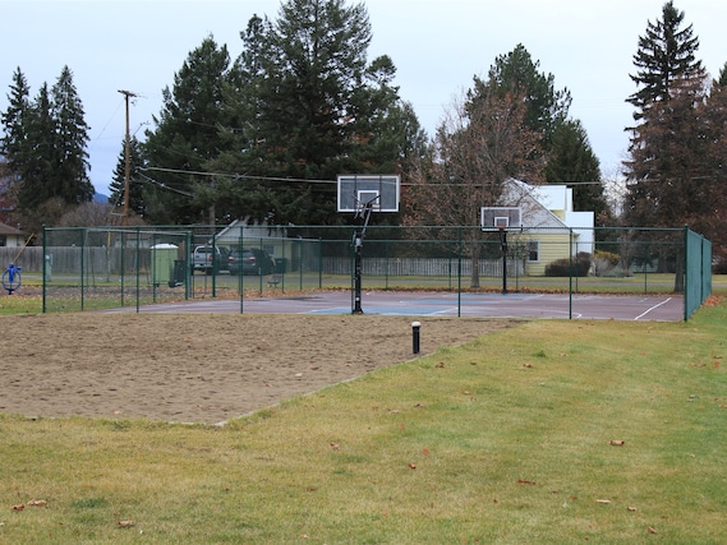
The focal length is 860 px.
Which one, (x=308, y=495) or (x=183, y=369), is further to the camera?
(x=183, y=369)

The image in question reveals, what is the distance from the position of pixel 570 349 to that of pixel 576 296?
790 inches

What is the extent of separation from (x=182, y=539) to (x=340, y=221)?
4927 cm

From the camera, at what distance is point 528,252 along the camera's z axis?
137 feet

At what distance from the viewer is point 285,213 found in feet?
172

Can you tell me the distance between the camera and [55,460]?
6.82m

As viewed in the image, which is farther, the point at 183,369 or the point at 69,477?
the point at 183,369

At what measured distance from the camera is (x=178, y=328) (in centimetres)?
1914

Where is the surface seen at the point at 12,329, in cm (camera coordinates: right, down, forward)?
(-757, 124, 1869)

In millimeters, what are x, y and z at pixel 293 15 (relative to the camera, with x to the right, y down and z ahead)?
(-4425, -16182, 54334)

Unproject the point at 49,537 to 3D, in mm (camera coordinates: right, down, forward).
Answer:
(-1848, 1563, 5095)

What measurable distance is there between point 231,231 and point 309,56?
12149 mm

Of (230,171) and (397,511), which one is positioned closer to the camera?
(397,511)

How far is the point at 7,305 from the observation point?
26786mm

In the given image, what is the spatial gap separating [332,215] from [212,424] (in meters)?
45.9

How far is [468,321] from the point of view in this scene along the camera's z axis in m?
21.1

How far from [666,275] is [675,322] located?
28456 millimetres

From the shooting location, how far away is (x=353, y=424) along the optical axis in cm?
828

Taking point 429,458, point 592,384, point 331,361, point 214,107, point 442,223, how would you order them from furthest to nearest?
point 214,107, point 442,223, point 331,361, point 592,384, point 429,458

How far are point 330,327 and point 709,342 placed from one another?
800cm

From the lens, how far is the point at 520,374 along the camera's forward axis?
11692mm

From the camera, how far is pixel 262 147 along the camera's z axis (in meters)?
54.6

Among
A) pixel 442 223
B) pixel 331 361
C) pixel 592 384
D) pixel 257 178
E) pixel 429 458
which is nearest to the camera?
pixel 429 458
